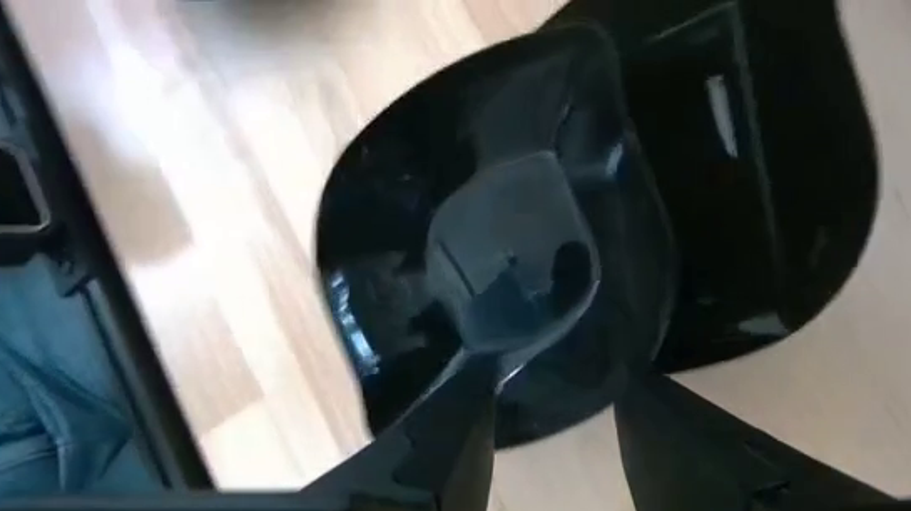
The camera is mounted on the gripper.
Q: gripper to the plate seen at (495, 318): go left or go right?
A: left
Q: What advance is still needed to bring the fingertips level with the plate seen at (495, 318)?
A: around 0.014 m
